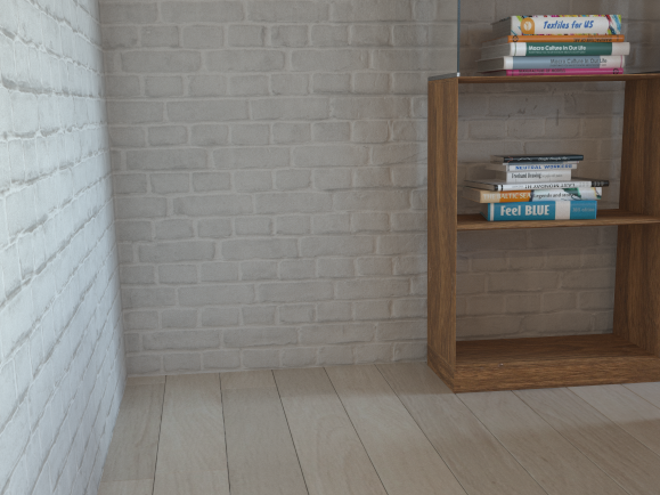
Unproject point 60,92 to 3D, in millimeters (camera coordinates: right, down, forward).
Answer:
(-551, -312, 2099)

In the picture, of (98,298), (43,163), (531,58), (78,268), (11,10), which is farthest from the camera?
(531,58)

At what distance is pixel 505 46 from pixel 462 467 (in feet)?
4.22

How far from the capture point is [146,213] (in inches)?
127

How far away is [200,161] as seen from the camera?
3.22 metres

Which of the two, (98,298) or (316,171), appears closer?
(98,298)

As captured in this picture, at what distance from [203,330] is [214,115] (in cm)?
69

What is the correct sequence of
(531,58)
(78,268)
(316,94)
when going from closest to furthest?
1. (78,268)
2. (531,58)
3. (316,94)

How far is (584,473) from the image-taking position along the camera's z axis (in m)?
2.29

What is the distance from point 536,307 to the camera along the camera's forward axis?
11.3 ft

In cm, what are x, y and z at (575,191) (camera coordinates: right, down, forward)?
(74, -17, 305)

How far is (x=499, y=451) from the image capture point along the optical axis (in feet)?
8.09

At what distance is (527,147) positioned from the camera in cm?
336

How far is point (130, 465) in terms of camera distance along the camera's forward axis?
2.42 m

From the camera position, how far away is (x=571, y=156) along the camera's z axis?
3076 millimetres

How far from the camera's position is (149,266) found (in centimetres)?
324

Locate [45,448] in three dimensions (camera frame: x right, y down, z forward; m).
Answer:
(-0.46, 0.33, 1.59)

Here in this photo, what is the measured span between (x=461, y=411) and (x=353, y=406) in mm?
314

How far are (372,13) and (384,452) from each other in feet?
4.78

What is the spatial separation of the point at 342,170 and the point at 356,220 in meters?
0.17

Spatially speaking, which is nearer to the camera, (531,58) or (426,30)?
(531,58)

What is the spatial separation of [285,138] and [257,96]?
0.52 feet

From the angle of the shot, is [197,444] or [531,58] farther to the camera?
[531,58]
